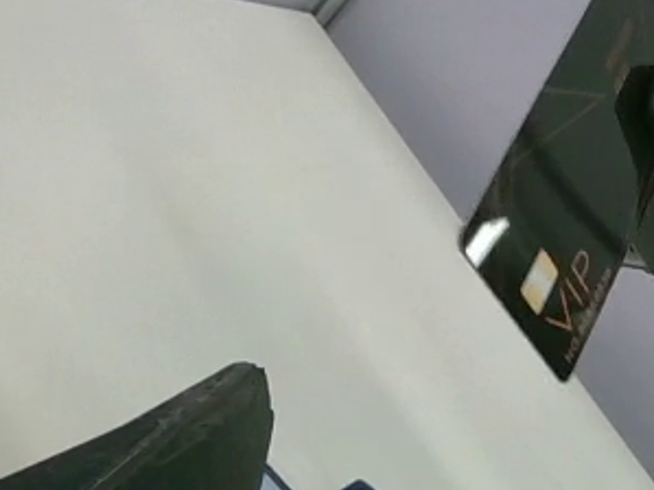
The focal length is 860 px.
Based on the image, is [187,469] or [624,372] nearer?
[187,469]

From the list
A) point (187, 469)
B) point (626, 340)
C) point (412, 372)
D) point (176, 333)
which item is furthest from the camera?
point (626, 340)

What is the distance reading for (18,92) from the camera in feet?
1.96

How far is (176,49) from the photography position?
2.448ft

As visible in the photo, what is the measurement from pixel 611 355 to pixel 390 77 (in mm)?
388

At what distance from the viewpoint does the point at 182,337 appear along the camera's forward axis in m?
0.54

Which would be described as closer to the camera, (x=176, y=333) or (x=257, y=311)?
(x=176, y=333)

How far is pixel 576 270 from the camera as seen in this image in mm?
178

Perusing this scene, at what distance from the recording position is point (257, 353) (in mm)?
565

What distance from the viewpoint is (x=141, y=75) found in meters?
0.69

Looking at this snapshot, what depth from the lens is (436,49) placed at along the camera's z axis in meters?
0.92

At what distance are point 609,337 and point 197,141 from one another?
0.45 m

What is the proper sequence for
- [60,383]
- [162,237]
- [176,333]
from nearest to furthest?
1. [60,383]
2. [176,333]
3. [162,237]

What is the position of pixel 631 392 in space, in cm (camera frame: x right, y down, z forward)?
(30.8, 15.0, 82.9)

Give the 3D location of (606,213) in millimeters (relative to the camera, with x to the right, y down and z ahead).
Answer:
(63, -7, 185)

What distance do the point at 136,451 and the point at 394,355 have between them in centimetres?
55.1

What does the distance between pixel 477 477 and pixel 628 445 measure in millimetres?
303

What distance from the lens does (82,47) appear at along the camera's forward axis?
67.0 cm

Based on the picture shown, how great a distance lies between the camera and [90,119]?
2.045 feet

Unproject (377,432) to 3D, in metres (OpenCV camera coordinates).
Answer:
(0.035, 0.127, 0.582)

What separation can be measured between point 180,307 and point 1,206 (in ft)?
0.38

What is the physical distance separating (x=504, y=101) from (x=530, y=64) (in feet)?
0.15

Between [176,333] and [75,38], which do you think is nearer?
[176,333]
